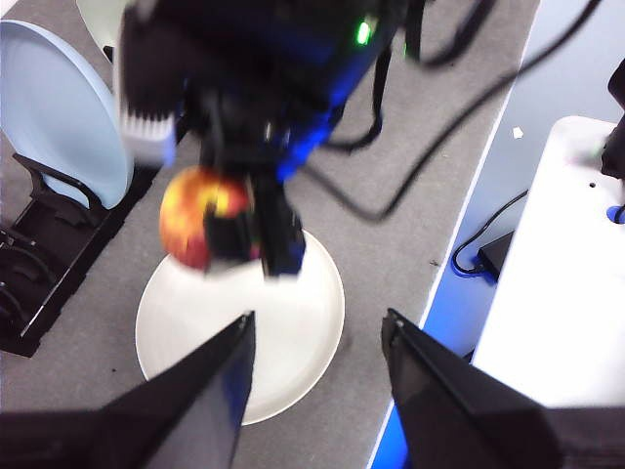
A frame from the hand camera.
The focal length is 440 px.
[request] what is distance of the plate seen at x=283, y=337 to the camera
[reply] Somewhere near 414mm.
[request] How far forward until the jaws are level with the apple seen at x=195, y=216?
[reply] The apple seen at x=195, y=216 is 114mm ahead.
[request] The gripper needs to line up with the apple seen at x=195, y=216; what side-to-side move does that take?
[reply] Looks like 65mm left.
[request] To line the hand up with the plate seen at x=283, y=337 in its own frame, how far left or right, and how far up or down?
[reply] Move 35mm left and 163mm down.
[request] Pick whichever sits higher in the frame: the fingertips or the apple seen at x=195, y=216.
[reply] The apple seen at x=195, y=216 is higher in the frame.
